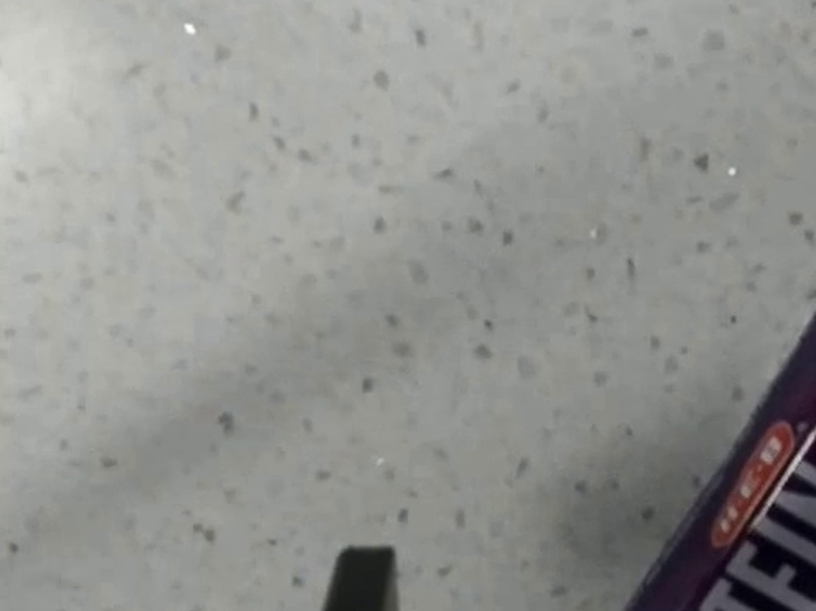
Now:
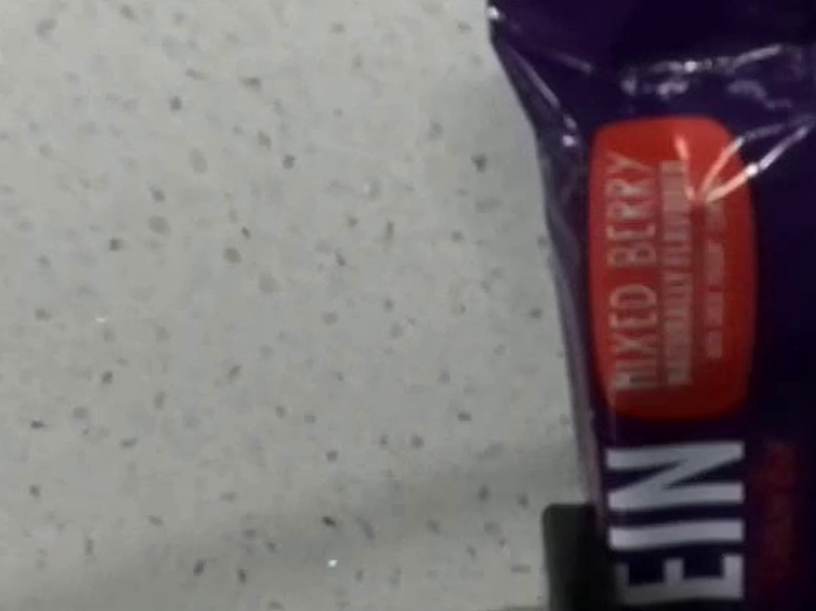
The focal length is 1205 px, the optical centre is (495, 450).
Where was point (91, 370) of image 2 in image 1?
[386, 513]
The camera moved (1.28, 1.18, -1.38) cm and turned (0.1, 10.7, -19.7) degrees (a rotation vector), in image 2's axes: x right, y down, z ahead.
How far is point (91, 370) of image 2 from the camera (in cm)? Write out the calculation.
In image 1: (386, 513)
Lens distortion: small
With the camera's turn undone = (386, 513) rotated by (-0.1, -10.7, 19.7) degrees = (141, 436)
Disparity in y = 436 - 370 = 66 px
Pixels from centre = 436 - 450 = -14 px
Depth = (focal length * move down - pixels from centre * move ahead) / disparity = (1205 * 1.18 - (-14) * (-1.38)) / 66 = (1421.9 - 19.32) / 66 = 1402.58 / 66 = 21.3 cm
